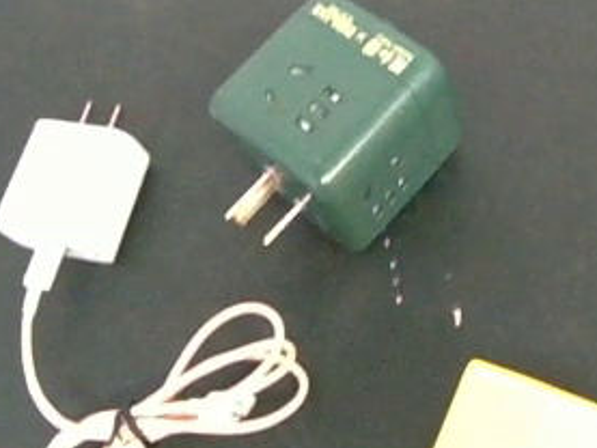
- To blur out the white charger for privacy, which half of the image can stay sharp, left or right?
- Right.
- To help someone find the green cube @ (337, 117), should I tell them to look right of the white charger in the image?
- Yes.
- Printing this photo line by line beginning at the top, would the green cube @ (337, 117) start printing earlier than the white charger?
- Yes.
